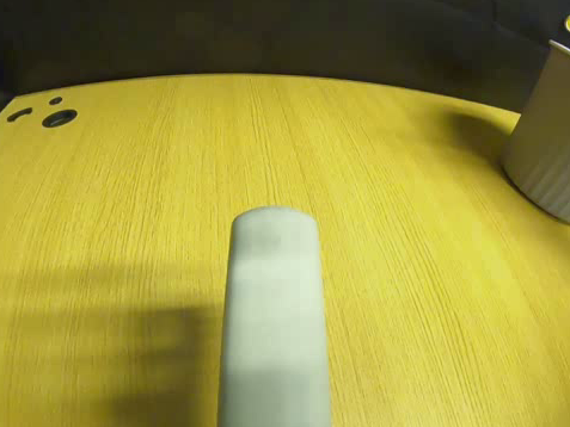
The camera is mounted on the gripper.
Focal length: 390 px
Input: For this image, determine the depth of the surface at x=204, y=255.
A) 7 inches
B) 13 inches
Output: B
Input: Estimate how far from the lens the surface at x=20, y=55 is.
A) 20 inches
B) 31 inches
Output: A
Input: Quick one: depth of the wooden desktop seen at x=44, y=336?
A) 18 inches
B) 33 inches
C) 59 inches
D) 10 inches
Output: D
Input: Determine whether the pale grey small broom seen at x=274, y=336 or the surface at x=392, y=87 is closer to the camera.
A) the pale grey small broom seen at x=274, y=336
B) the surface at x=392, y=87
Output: A
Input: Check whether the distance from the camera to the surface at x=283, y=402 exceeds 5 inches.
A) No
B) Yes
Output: A
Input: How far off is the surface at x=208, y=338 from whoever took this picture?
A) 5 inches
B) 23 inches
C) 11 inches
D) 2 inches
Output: C
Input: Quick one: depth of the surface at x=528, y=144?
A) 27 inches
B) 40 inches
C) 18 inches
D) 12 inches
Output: C
